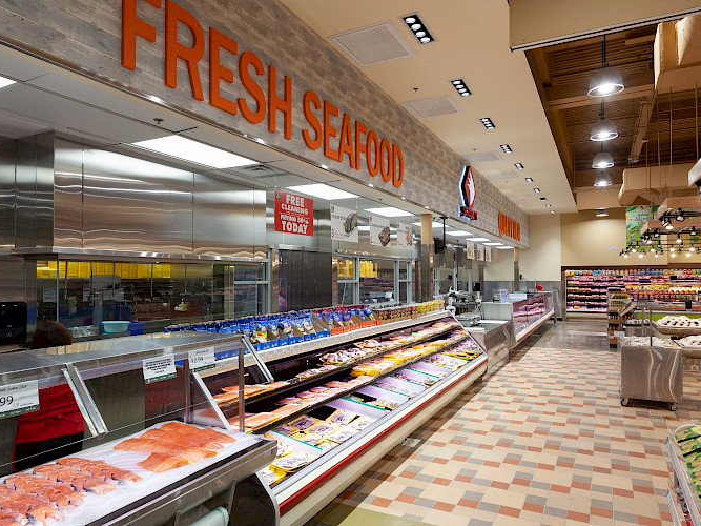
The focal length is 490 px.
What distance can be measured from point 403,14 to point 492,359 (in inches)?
245

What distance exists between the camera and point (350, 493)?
399 cm

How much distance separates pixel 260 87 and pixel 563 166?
9285 mm

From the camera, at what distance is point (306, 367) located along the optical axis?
4.40m

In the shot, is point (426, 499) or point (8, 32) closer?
point (8, 32)

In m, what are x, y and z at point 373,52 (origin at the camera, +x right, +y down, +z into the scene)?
(0.24, -2.18, 5.07)

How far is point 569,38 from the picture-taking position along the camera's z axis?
4382 millimetres

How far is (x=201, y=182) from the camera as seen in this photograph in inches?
207

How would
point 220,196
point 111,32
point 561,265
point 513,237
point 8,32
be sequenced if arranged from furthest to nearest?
1. point 561,265
2. point 513,237
3. point 220,196
4. point 111,32
5. point 8,32

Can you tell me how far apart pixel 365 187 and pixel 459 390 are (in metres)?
2.98

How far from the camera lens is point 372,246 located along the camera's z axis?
28.1ft

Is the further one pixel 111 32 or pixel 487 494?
pixel 487 494

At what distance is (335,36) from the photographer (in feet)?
15.6

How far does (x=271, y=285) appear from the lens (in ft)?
21.2

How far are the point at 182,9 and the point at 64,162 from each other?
5.41 feet

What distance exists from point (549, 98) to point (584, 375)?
4.93 m

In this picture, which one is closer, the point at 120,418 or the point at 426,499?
the point at 120,418

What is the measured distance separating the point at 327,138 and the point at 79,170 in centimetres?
226

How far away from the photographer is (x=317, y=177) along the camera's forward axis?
17.1ft

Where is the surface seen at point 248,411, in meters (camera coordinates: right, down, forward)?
(-0.76, 1.10, 3.62)

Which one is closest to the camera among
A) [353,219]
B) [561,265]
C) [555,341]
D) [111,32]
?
[111,32]

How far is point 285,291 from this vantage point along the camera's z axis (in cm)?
687

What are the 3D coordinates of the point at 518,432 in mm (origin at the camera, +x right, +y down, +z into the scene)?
(1893, 1916, 5556)
